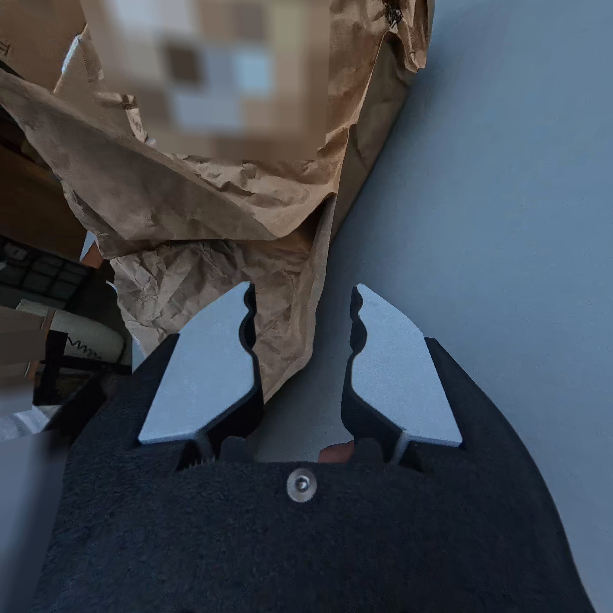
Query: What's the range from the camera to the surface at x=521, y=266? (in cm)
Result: 15 centimetres
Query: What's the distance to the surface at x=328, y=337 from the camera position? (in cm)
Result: 22 centimetres
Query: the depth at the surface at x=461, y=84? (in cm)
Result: 22 centimetres
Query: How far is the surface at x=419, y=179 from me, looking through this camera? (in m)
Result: 0.22 metres
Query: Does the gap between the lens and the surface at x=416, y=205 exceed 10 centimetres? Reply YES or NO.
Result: YES
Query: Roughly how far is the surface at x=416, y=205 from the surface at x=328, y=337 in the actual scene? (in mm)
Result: 131 millimetres
